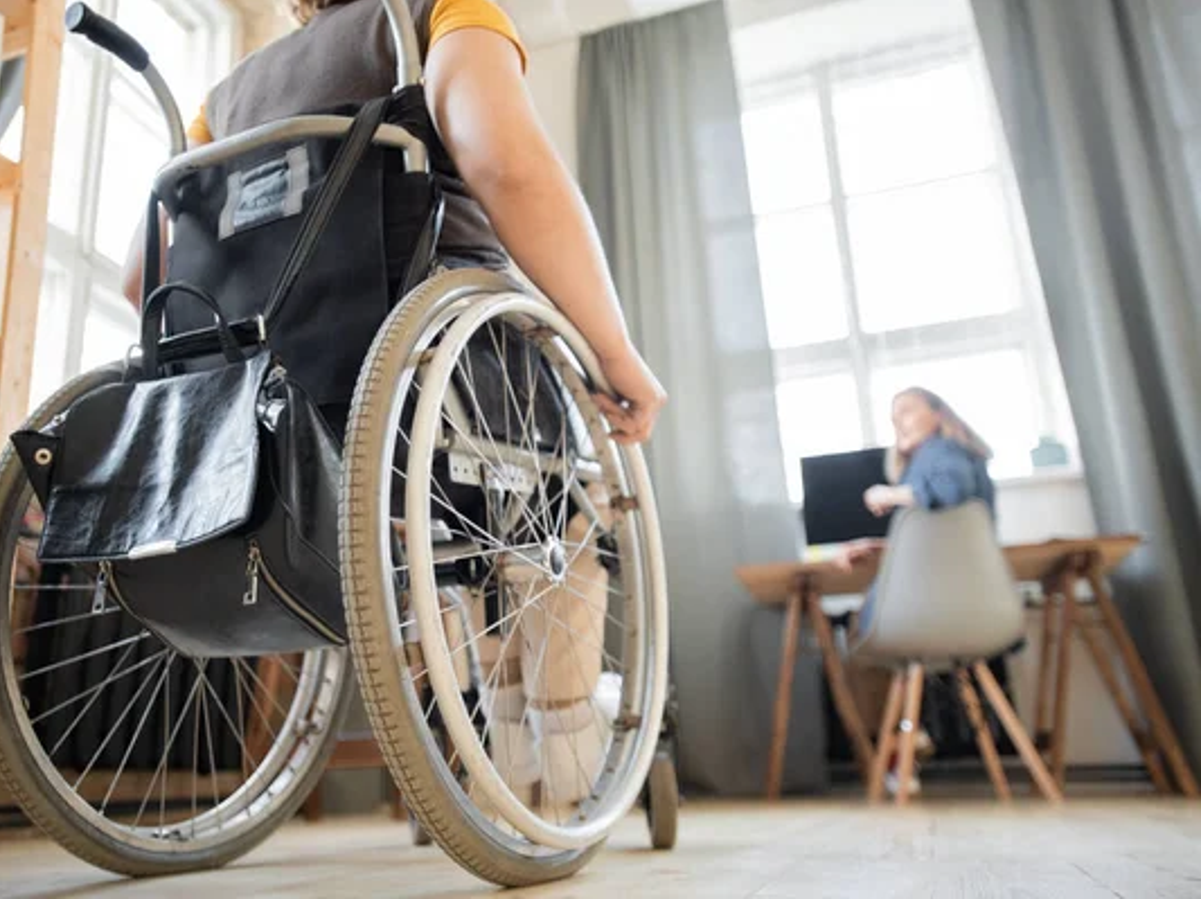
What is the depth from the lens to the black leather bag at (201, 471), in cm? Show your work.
Edge pixels: (189, 285), (189, 657)
Physical span parallel to the image plane ~ 31.4 cm
Apparent span = 657 - 285 = 372 px
Focal length ~ 930 px
Distance from the camera = focal length * physical span / apparent span = 930 * 31.4 / 372 = 78.5 cm
